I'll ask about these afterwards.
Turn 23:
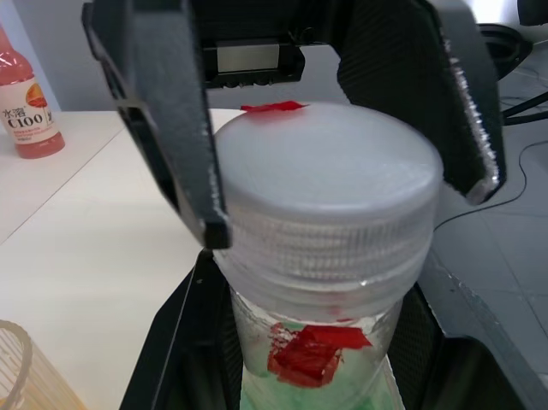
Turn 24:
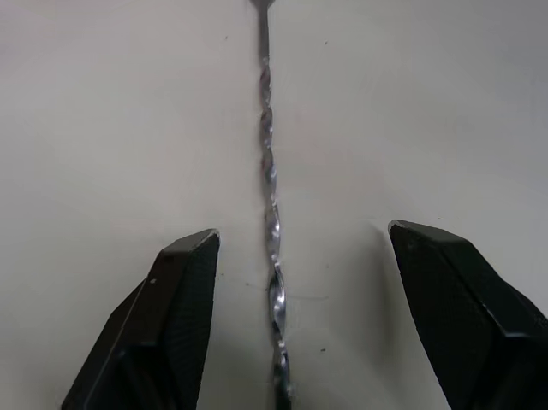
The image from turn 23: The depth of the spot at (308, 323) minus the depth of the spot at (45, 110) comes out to -41.9 cm.
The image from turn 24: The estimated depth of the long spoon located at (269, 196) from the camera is 11.4 cm.
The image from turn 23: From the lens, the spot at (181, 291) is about 6.5 cm away.
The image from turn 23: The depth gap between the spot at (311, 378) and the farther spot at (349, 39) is 2.4 cm.
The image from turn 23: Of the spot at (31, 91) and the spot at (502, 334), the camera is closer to the spot at (502, 334).
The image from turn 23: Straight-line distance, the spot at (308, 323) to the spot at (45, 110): 55.1 cm.
